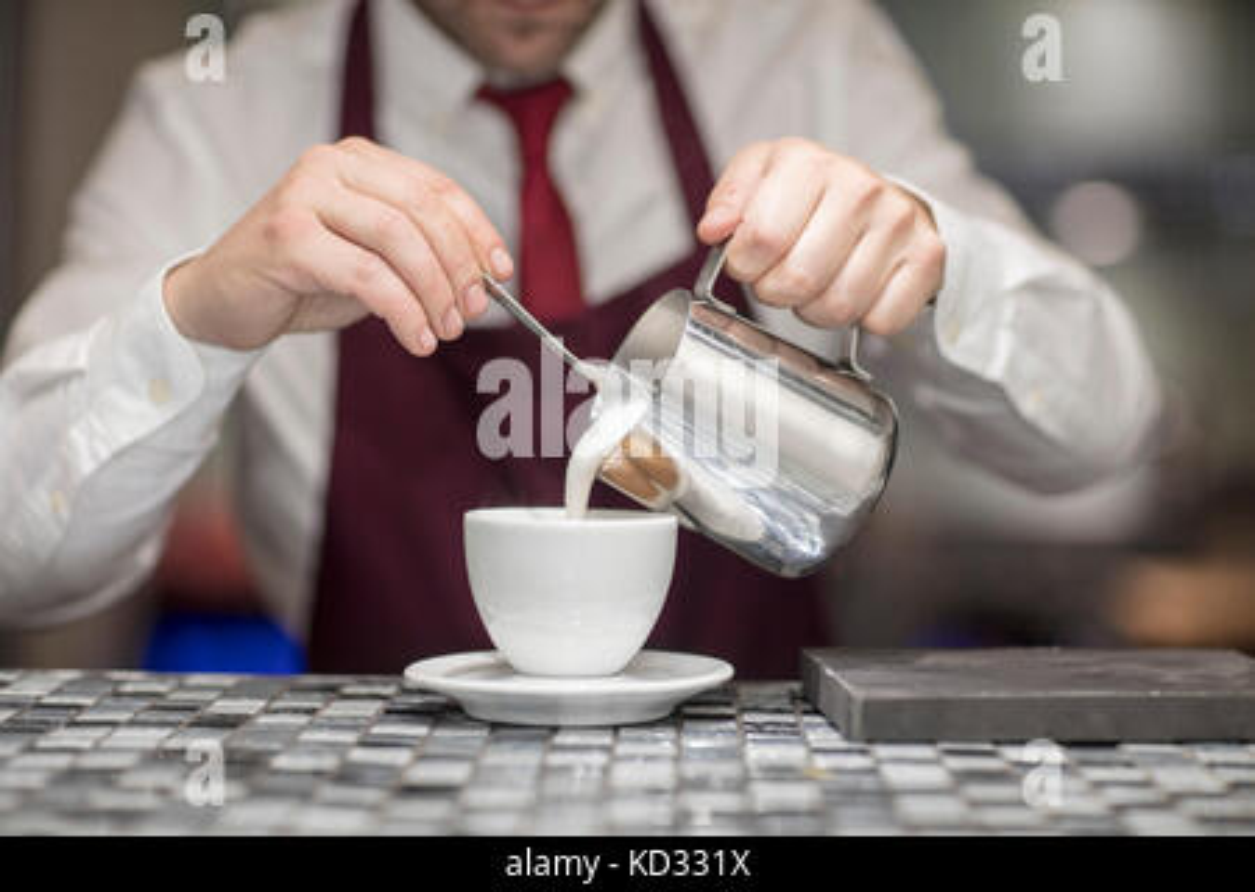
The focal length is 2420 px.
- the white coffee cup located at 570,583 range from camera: 40.0 inches
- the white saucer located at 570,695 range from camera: 39.1 inches
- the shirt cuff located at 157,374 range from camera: 49.8 inches
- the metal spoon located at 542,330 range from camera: 41.2 inches
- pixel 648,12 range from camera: 63.4 inches
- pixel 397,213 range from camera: 43.6 inches
